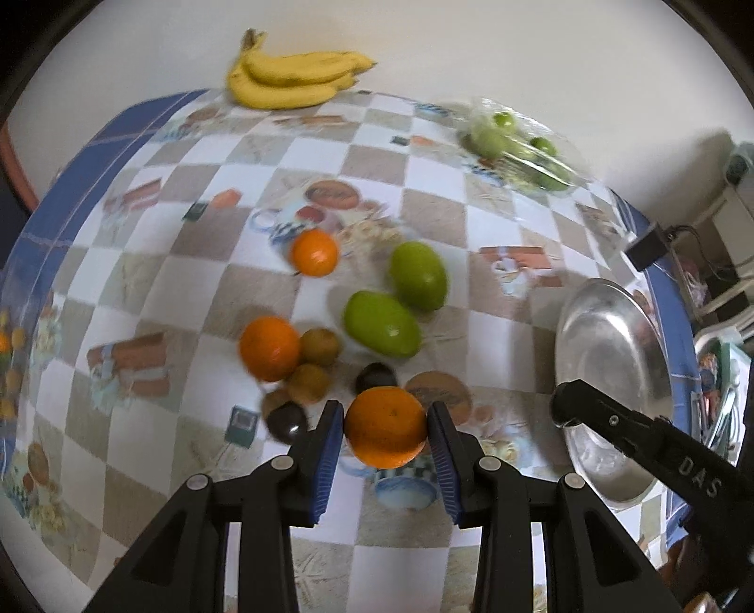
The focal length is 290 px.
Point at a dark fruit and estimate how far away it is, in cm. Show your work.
Location: (375, 375)
Endpoints: (355, 381), (393, 372)
Span in pixels = sqrt((393 - 355)^2 + (381 - 372)^2) = 39 px
Actual span: about 2.5 cm
Depth = focal length * actual span / span in pixels = 290 * 2.5 / 39 = 18.6 cm
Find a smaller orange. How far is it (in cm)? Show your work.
Location: (315, 254)
Endpoints: (306, 275), (323, 230)
Span in pixels = sqrt((323 - 306)^2 + (275 - 230)^2) = 48 px
Actual span: about 3.4 cm
Depth = focal length * actual span / span in pixels = 290 * 3.4 / 48 = 20.5 cm
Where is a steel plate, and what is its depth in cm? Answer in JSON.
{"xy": [606, 341], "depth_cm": 25.3}
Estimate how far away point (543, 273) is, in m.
0.265
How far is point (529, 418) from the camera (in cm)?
20.6
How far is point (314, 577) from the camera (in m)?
0.137
